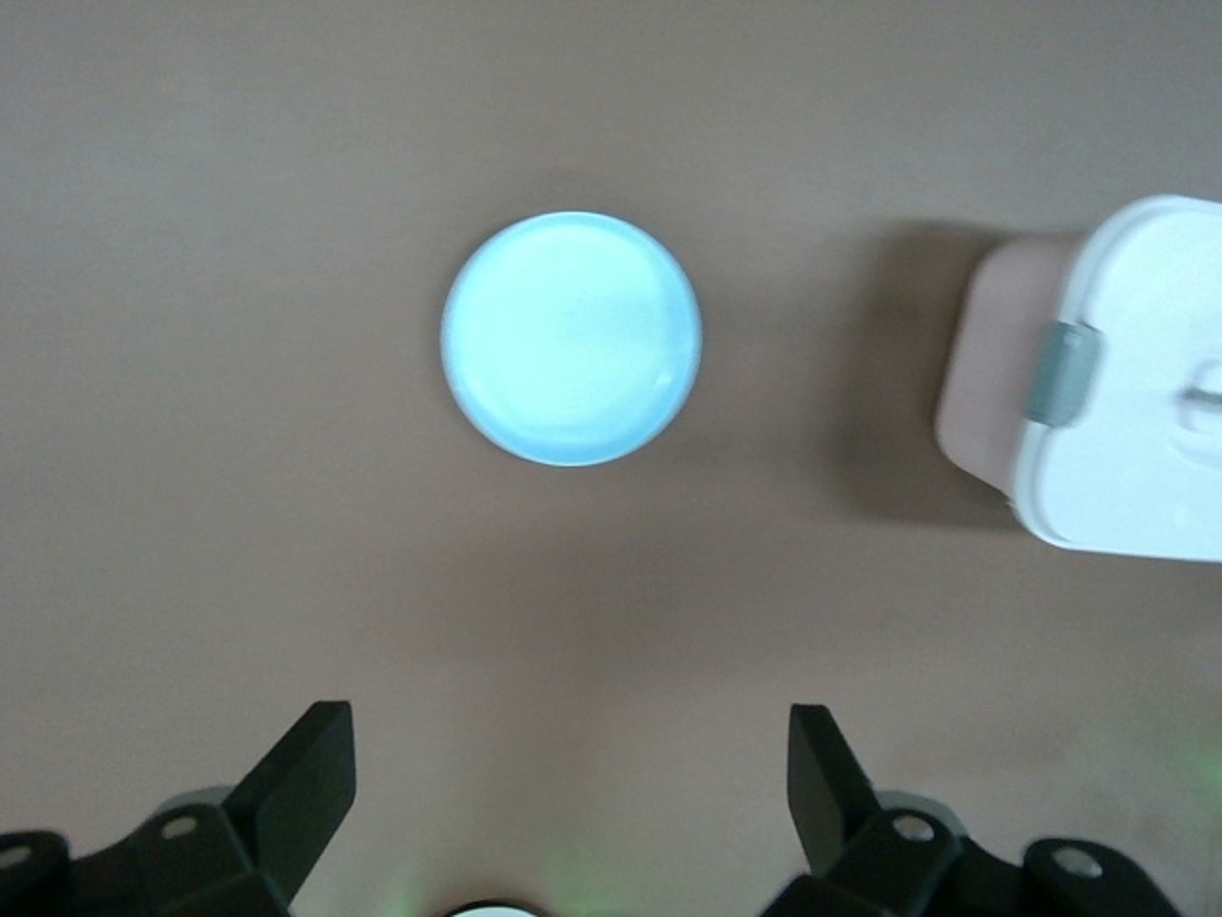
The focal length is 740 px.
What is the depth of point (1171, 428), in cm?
50.1
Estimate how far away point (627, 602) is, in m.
0.633
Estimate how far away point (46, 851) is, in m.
0.098
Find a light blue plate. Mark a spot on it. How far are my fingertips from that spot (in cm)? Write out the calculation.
Where the fingertips would meet: at (570, 746), depth ≈ 16.4 cm
Light blue plate: at (569, 325), depth ≈ 55.2 cm
Ahead = object depth - fingertip depth = 55.2 - 16.4 = 38.8 cm
Right of the fingertips ≈ -2.5 cm
Down from the fingertips ≈ -16.7 cm
Total distance = √(ahead² + right² + down²) = √(38.8² + (-2.5)² + (-16.7)²) = 42.3 cm
